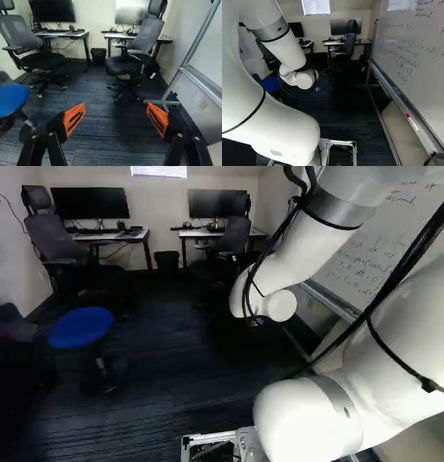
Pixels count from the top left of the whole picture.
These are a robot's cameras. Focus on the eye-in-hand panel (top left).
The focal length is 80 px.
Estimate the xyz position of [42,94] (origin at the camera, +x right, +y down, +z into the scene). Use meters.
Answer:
(-1.162, 0.129, 1.343)

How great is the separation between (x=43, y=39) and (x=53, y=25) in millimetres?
677

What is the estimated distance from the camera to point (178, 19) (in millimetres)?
1354

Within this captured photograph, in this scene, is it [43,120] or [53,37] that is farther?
[53,37]

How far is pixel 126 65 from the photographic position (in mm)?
1120

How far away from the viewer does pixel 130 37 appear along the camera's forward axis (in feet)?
4.987

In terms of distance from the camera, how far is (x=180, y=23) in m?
1.293

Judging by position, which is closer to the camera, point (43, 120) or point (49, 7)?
point (43, 120)

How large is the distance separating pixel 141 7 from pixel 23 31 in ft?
6.357

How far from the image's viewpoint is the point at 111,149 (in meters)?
0.835

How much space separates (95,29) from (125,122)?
2.005 m

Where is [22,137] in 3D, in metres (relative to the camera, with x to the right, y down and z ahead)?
(-0.946, 0.529, 0.820)

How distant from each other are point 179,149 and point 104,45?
228.7 cm

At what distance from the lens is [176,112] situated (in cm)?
119.6

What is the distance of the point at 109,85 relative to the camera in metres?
1.613

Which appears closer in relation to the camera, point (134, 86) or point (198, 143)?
point (198, 143)

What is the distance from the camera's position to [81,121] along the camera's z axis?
1.053 meters

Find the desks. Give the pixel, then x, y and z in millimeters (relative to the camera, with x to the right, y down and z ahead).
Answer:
[65,34], at (-893, -985, 1534)
